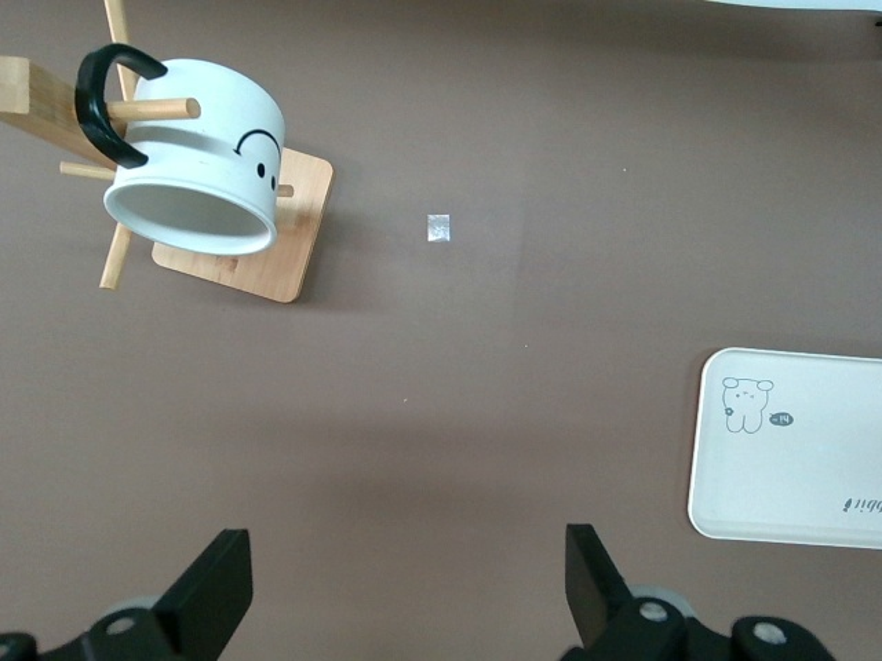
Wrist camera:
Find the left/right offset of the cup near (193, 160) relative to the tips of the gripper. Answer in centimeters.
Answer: Something like 12.6 centimeters to the left.
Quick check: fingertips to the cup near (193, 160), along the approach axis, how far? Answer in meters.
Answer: Roughly 0.137 meters ahead of the tips.
